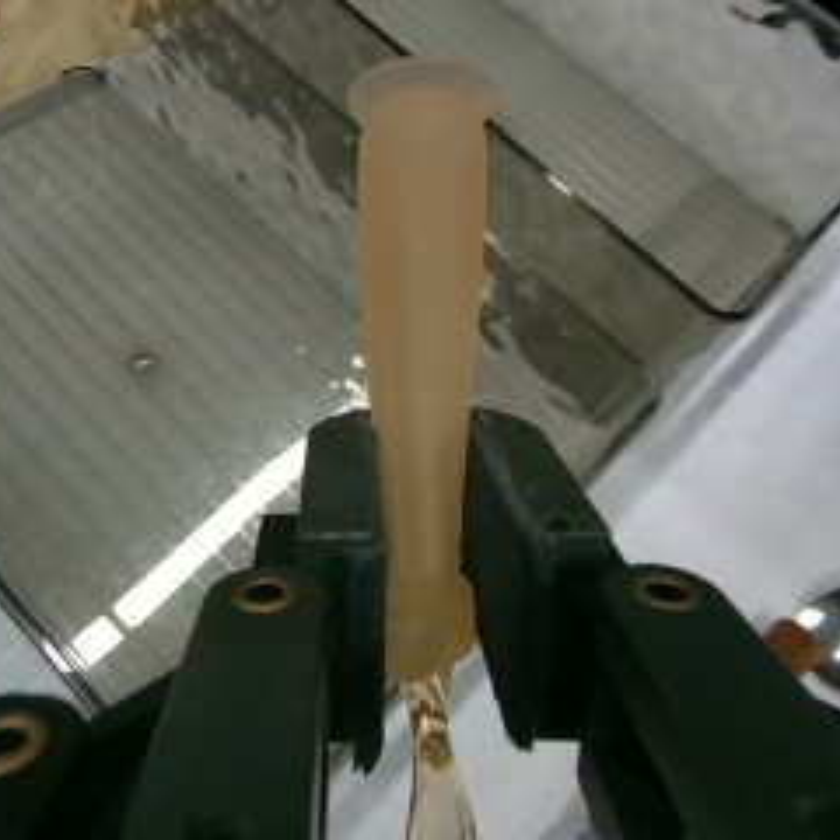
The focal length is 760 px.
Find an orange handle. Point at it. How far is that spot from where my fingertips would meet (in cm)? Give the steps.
Where the fingertips would meet: at (421, 471), depth ≈ 11.4 cm
Orange handle: at (421, 299), depth ≈ 7.9 cm
Forward = object depth - fingertip depth = 7.9 - 11.4 = -3.5 cm
Right of the fingertips ≈ -0.3 cm
Down from the fingertips ≈ -2.0 cm
Total distance = √(forward² + right² + down²) = √((-3.5)² + (-0.3)² + (-2.0)²) = 4.0 cm
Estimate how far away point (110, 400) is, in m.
0.25
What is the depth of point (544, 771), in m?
0.23
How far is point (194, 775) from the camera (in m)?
0.05
